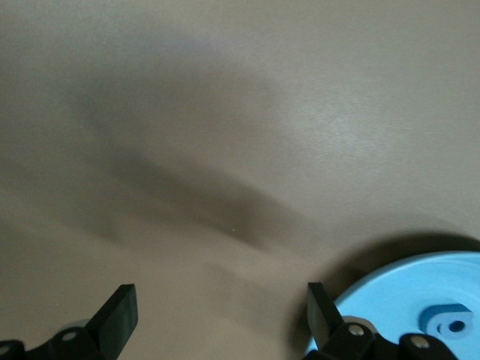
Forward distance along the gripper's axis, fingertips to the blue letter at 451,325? roughly 4.2 cm
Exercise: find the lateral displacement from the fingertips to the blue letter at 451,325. 16.7 cm right
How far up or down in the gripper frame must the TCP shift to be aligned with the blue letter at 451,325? 5.3 cm down
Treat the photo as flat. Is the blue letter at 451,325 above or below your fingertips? below
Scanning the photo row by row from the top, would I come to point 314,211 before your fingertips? yes
